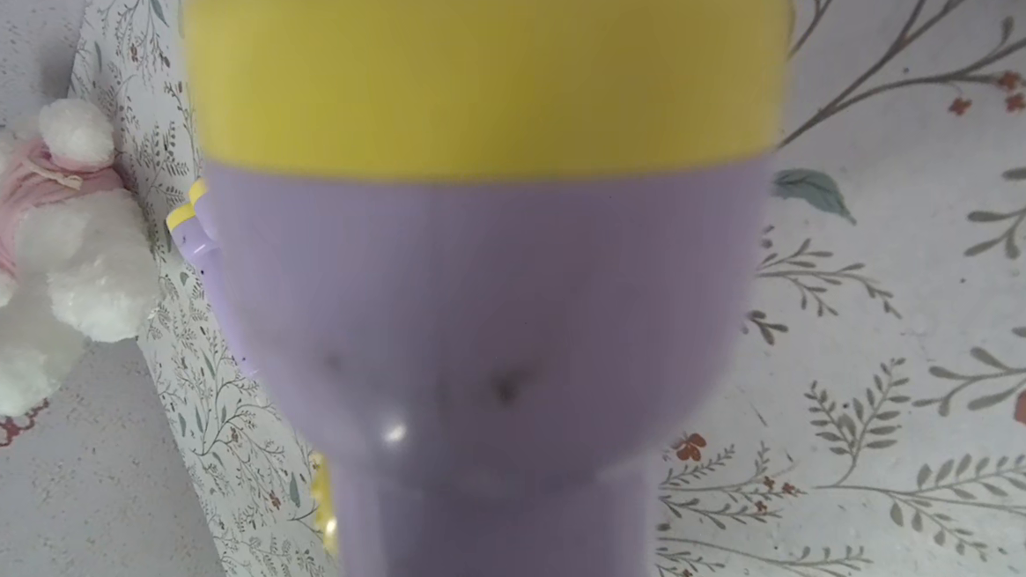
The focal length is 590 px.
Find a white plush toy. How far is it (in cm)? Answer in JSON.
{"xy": [62, 285], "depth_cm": 44.4}
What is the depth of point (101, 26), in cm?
52.6
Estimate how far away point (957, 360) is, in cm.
16.4
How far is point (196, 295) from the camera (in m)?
0.540
